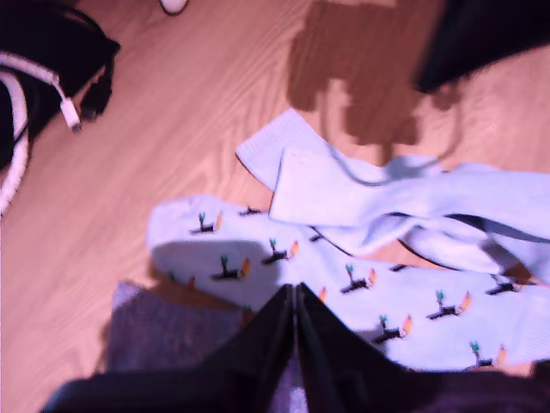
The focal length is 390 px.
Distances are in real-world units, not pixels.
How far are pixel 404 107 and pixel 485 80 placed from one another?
0.09m

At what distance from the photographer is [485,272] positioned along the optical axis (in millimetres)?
278

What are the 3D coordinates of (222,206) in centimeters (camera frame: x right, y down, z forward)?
(-4.8, -0.4, 31.9)

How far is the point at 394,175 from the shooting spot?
32.7cm

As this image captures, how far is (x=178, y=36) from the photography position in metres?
0.40

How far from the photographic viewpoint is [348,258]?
0.30m

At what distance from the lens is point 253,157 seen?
12.95 inches

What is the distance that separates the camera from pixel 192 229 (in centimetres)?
30.9

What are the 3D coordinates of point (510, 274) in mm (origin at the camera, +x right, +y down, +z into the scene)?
(163, 45, 277)

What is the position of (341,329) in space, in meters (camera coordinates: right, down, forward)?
(0.015, 0.030, 0.097)

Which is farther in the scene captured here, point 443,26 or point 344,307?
point 344,307

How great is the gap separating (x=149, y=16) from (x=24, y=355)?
13.45 inches

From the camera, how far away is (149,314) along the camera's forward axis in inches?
10.82

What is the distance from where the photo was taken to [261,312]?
0.358ft

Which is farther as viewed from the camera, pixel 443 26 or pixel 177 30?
pixel 177 30

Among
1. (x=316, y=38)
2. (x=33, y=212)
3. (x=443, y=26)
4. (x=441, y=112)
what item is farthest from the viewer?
(x=316, y=38)

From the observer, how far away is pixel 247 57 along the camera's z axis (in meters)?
0.39

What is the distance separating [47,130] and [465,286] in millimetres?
375

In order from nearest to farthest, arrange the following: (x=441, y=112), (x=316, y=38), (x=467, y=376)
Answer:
(x=467, y=376) < (x=441, y=112) < (x=316, y=38)

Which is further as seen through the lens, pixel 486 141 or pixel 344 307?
pixel 486 141

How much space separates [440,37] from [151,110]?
10.32 inches

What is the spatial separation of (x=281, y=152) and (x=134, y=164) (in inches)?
5.07

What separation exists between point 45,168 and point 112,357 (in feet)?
0.58
